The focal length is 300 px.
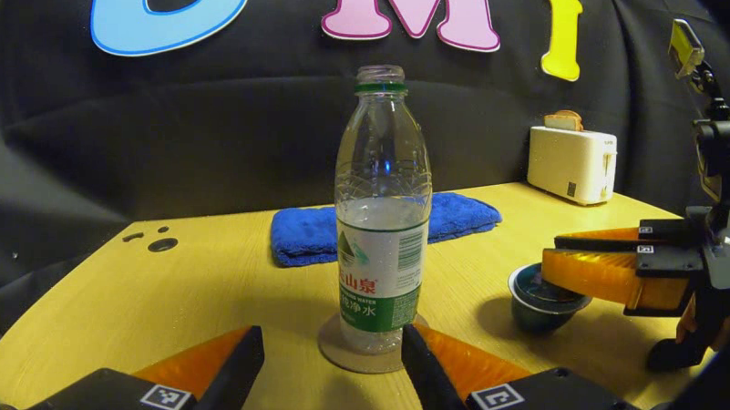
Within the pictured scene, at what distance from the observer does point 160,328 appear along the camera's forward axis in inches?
8.21

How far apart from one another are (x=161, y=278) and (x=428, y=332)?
328 millimetres

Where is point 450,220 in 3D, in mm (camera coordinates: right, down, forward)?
(127, 27, 417)

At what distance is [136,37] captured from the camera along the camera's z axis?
0.263 metres

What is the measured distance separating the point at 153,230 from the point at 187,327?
0.311 m

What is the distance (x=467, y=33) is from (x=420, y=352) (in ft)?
1.792

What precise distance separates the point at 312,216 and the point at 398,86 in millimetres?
321

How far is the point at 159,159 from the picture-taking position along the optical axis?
389 millimetres

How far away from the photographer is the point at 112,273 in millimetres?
281

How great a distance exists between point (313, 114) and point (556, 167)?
0.515 m

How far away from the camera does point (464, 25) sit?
16.15 inches

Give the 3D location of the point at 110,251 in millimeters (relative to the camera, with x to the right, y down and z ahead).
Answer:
(-414, 94, 341)

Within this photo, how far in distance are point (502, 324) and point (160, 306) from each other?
347 millimetres

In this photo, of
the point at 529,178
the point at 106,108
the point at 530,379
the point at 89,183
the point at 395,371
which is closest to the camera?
the point at 530,379

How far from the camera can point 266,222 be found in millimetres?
463

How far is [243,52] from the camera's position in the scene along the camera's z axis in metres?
0.343

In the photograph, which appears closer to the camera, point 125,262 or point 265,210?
point 125,262

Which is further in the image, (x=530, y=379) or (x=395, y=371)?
(x=395, y=371)

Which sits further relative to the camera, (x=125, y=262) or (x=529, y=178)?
(x=529, y=178)

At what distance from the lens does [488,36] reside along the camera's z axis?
43.1cm

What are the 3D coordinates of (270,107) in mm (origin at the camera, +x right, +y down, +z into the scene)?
(-140, -167, 402)

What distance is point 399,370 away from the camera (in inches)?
7.44

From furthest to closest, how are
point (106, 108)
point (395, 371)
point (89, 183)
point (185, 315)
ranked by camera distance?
point (89, 183) → point (106, 108) → point (185, 315) → point (395, 371)
